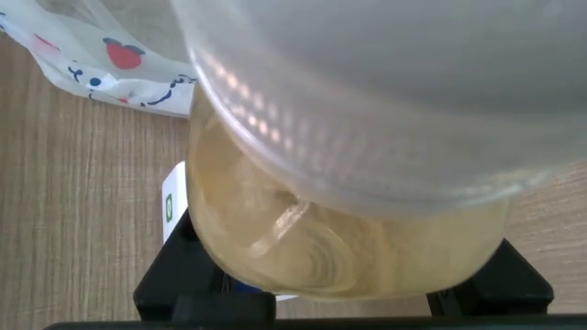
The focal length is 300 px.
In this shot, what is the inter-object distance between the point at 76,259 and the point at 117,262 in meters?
0.021

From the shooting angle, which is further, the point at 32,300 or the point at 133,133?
the point at 133,133

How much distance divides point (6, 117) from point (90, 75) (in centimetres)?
5.3

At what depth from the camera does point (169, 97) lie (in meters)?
0.213

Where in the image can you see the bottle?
(348, 210)

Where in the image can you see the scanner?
[174,206]

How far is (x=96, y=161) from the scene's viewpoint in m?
0.197

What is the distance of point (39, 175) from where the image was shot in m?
0.179

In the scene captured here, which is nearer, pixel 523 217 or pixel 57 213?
pixel 57 213

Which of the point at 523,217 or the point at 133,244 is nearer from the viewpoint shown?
the point at 133,244

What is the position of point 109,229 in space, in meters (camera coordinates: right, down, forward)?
(-0.115, 0.042, 0.186)

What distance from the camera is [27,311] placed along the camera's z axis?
0.155 m

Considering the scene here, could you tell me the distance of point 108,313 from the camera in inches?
6.73

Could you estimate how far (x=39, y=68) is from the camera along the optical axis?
0.201 m

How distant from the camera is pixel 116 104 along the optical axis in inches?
8.55

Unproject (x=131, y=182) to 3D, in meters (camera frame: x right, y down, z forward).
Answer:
(-0.110, 0.014, 0.203)

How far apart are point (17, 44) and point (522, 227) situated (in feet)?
1.583

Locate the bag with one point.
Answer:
(101, 64)

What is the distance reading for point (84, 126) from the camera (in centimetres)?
20.2

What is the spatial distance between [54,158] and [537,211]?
1.432 ft
